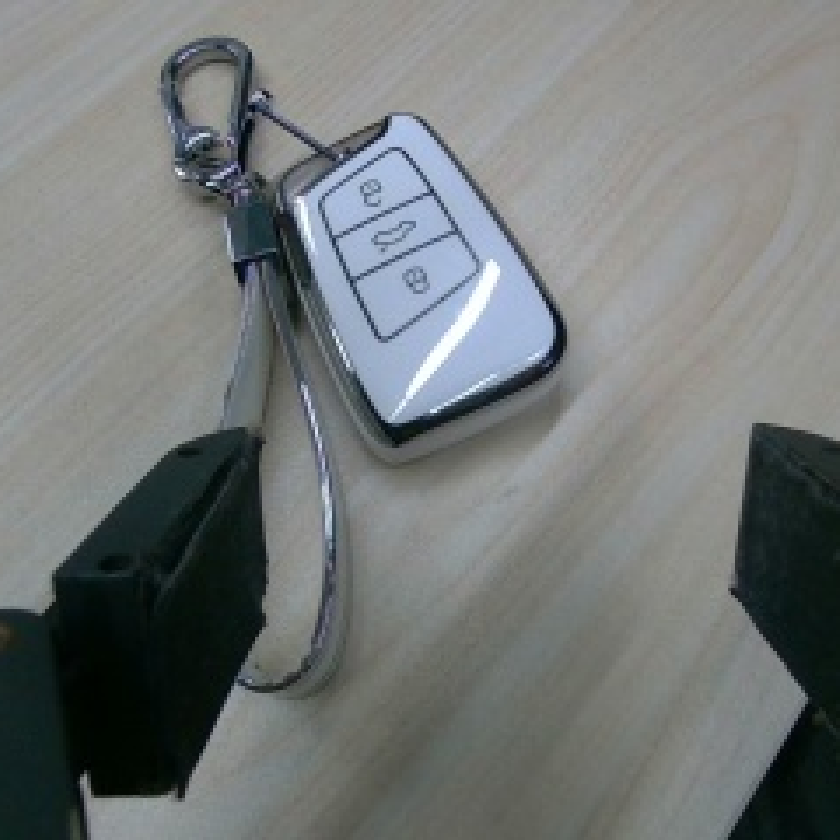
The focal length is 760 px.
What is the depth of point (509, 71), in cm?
17.5
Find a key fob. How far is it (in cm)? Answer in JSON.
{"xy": [435, 323], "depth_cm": 13.4}
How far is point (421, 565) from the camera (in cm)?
12.8
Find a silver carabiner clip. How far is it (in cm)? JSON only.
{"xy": [211, 159], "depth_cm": 16.1}
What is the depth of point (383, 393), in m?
0.131
